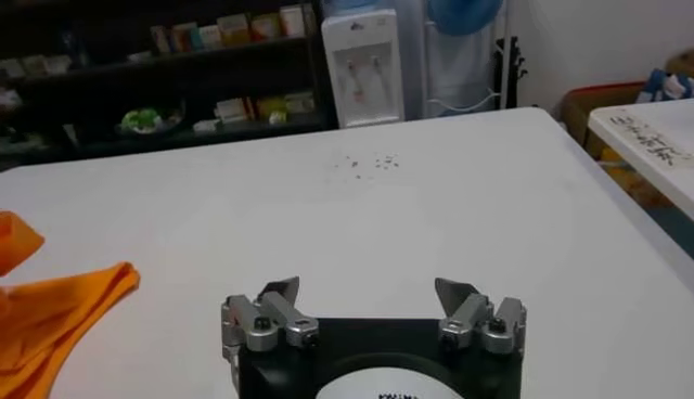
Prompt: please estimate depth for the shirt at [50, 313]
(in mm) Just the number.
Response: 405

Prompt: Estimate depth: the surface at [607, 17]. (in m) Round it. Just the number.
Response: 1.60

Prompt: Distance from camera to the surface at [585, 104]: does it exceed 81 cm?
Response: yes

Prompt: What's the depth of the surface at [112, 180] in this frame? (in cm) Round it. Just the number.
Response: 71

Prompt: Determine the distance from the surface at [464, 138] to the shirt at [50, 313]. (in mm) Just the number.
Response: 613

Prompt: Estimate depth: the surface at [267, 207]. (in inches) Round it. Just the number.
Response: 21

